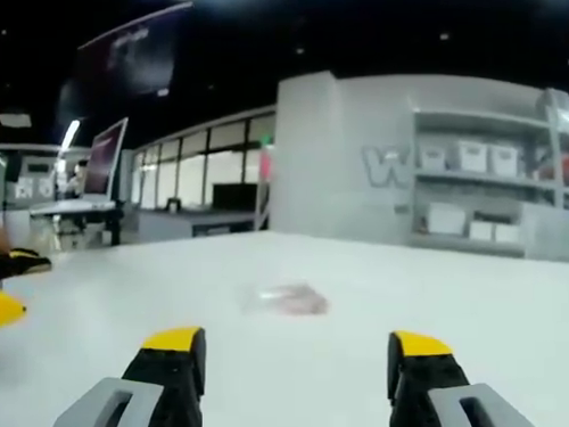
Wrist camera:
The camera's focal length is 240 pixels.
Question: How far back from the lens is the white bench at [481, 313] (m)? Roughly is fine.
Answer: 0.3

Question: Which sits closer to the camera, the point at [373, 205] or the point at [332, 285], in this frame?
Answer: point at [332, 285]

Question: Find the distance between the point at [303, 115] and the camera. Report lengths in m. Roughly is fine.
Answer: 2.8

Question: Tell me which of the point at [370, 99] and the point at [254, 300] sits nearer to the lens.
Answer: point at [254, 300]

